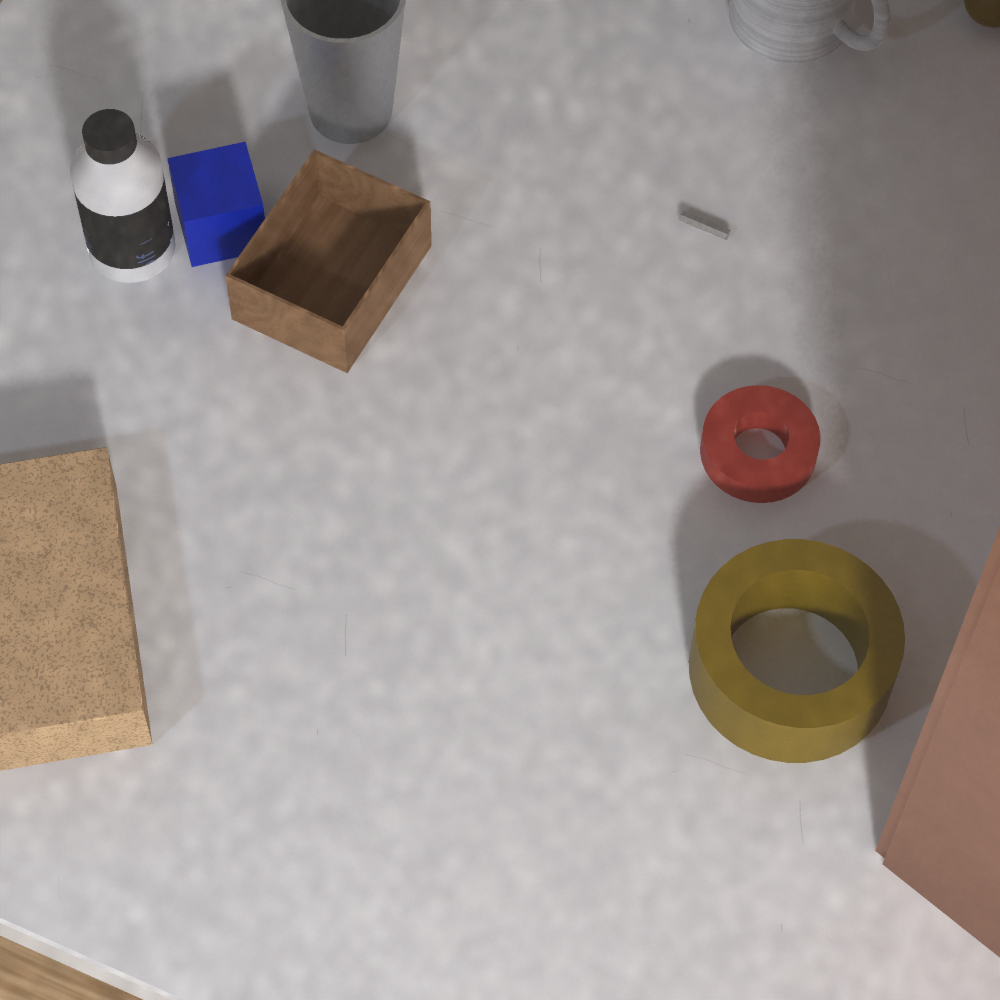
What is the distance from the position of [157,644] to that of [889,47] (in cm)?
61.7

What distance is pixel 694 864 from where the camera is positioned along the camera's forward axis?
139.3cm

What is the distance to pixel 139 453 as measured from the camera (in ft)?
4.961

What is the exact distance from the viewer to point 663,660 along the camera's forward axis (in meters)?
1.451

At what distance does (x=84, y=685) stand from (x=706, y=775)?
343 millimetres

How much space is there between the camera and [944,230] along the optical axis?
159.4 cm

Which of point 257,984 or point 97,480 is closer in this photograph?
point 257,984

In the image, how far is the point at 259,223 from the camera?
155.5 cm

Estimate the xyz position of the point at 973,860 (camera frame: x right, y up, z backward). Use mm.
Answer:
(240, -183, -1308)

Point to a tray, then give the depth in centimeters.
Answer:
(329, 260), 157.5 centimeters

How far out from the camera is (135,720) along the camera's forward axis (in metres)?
1.391

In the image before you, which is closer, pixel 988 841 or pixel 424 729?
pixel 988 841

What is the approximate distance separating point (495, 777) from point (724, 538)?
0.199 metres

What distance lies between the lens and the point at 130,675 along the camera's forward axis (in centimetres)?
139.3

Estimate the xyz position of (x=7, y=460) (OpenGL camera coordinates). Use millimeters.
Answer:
(-288, 23, -1509)

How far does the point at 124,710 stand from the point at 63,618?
66 mm

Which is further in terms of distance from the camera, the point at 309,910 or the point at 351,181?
the point at 351,181

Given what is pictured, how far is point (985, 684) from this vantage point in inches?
45.99
